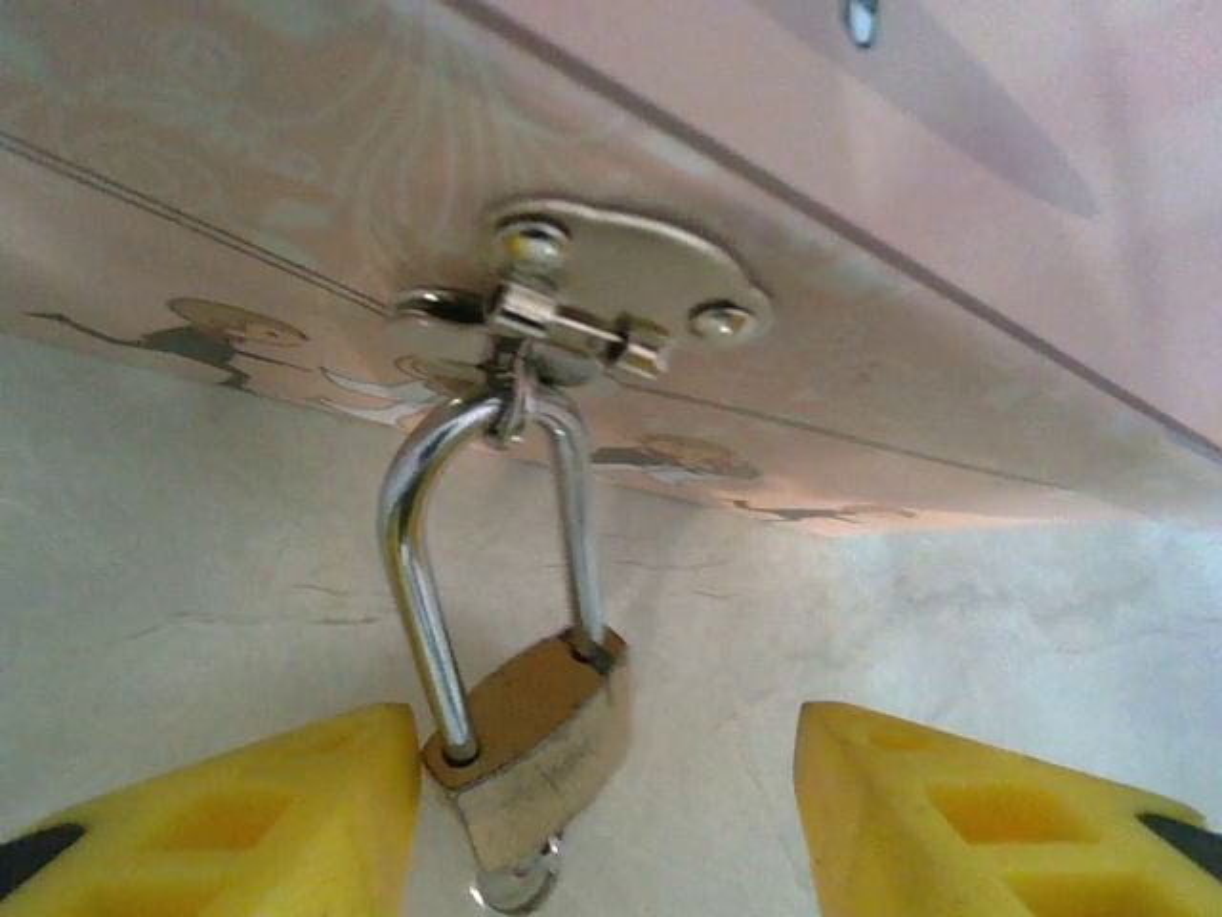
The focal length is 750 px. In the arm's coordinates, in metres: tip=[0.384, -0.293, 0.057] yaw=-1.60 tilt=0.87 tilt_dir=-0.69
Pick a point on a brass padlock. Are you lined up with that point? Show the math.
Brass padlock: pixel (524, 749)
Spot straight below the gripper: (604, 744)
Gap right in the image ~ -0.012 m
Gap up in the image ~ 0.001 m
Image right, in the arm's axes = (cos(yaw), sin(yaw)) = (cos(-1.60), sin(-1.60)) = (-0.029, -1.000)
Image up, in the arm's axes = (-sin(yaw), cos(yaw)) = (1.000, -0.029)
Move = gap right * image right + gap up * image up = -0.012 * (-0.029, -1.000) + 0.001 * (1.000, -0.029) = (0.001, 0.012) m
Target = tip + move = (0.384, -0.293) + (0.001, 0.012) = (0.385, -0.281) m
Distance to move = sqrt(0.001**2 + 0.012**2) = 0.012 m
Lined up (within 0.02 m)? 0.012 < 0.02, so yes
